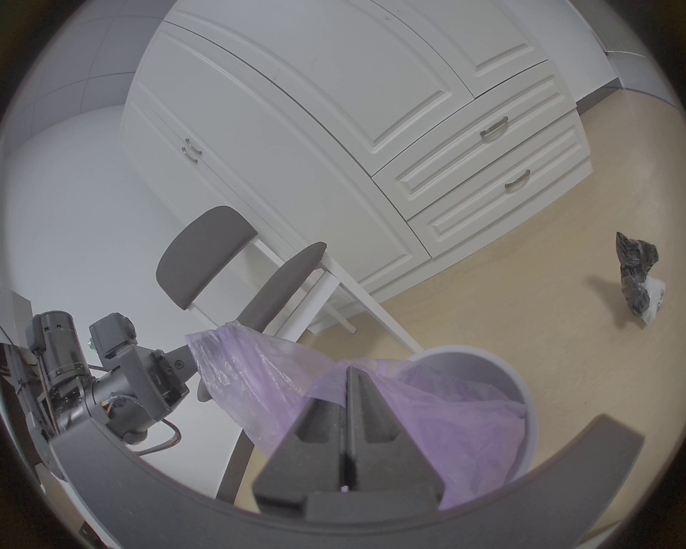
the depth at the point at <401, 306>, in inches?
28 in
What's the z-distance of the point at <184, 365> from the camera, in inches?
4 in
i need the depth for the point at <229, 138>
[inches]
20 in
The point at <179, 267> is how far from the camera, in inches?
20 in
What distance is the point at <283, 180> from the camera at, in inches?
23 in
Need depth of the point at <413, 238> from the camera. [inches]
24 in
Let me know the depth of the point at <179, 193>. [inches]
26 in
